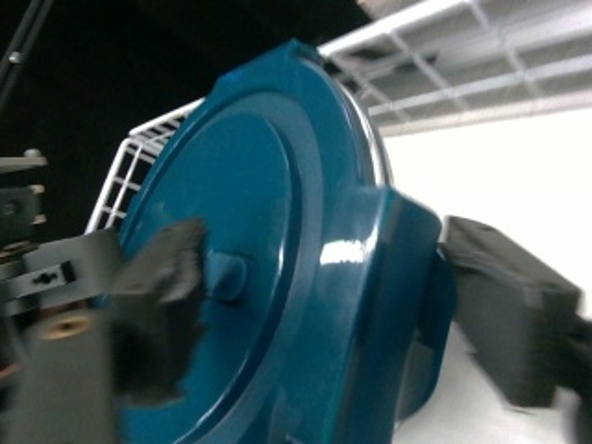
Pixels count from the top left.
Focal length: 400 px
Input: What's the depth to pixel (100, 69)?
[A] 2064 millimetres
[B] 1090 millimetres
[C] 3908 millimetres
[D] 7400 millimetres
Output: [B] 1090 millimetres
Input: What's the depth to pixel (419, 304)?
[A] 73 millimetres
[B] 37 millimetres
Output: [A] 73 millimetres
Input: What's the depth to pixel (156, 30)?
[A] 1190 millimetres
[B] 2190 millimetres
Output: [A] 1190 millimetres
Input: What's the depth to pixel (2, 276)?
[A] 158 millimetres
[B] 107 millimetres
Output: [A] 158 millimetres
